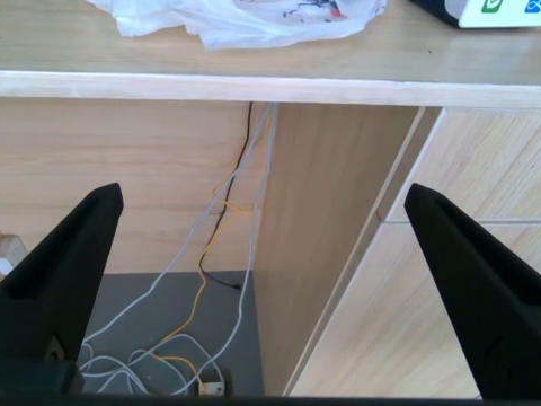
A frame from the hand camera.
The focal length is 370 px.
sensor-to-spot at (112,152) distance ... 854 mm
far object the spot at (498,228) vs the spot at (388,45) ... The spot at (498,228)
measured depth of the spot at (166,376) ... 1006 mm
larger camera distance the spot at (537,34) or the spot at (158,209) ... The spot at (158,209)
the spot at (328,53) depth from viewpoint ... 249 mm
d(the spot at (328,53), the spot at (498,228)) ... 255 mm
